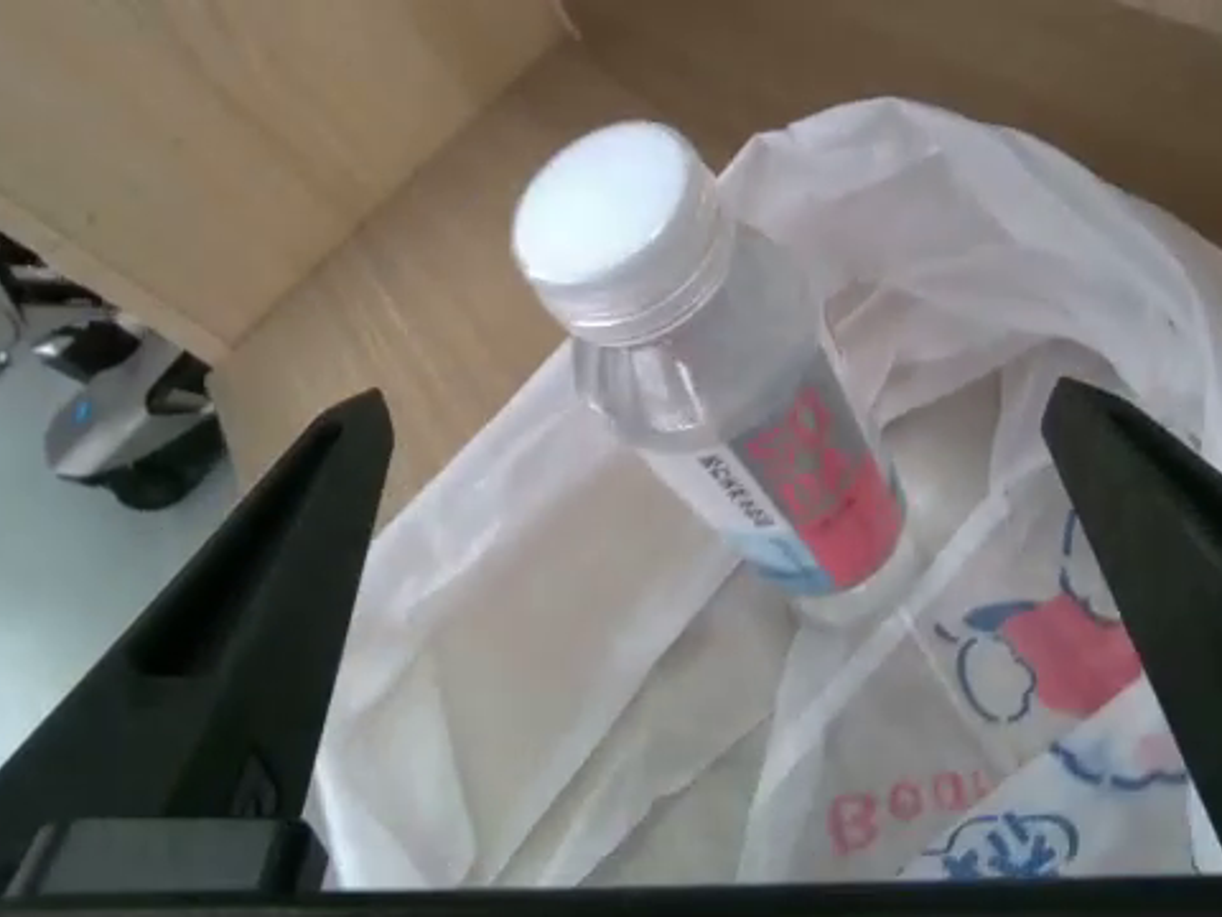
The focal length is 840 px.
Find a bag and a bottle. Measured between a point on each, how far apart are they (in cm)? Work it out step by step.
Bag: pixel (596, 727), depth ≈ 30.3 cm
Bottle: pixel (678, 294), depth ≈ 14.9 cm
Difference across the image ≈ 13.0 cm
Depth difference = 30.3 − 14.9 = 15.4 cm
Straight-line distance = √(difference across the image² + depth difference²) = √(13.0² + 15.4²) = 20.2 cm
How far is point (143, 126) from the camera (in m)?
0.450
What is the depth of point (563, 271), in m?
0.145
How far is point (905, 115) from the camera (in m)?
0.237
